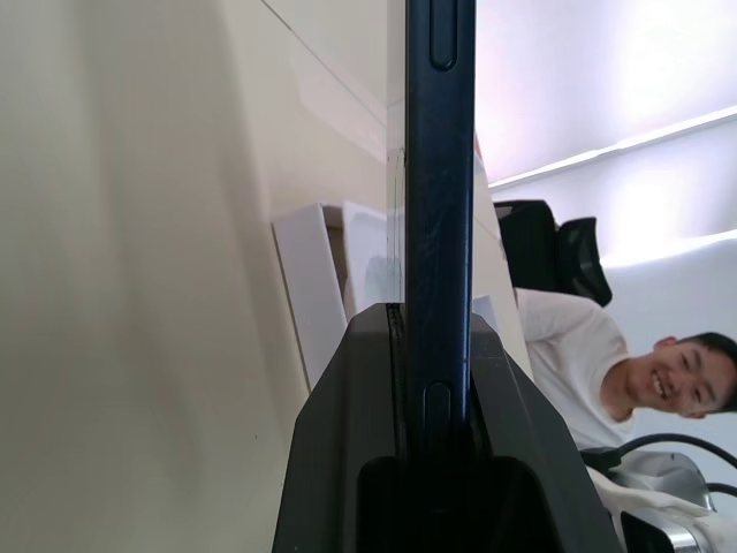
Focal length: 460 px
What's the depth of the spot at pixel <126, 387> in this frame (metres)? 0.103
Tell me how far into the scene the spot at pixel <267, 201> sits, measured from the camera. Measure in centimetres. 17.2
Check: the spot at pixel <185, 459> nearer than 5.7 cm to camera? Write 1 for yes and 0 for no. 0
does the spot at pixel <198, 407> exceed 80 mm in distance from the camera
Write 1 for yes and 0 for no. 1
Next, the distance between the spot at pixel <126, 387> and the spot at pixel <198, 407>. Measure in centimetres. 2.2
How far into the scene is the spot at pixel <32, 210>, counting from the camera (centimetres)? 9.3
